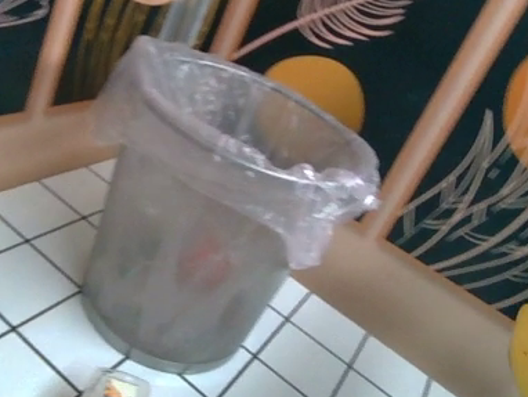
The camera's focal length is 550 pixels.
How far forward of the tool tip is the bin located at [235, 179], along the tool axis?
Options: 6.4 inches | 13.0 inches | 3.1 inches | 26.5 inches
13.0 inches
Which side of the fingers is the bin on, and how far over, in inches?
left by 0.1 inches
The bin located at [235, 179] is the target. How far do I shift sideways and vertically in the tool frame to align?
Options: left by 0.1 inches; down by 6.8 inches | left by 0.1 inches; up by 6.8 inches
left by 0.1 inches; down by 6.8 inches
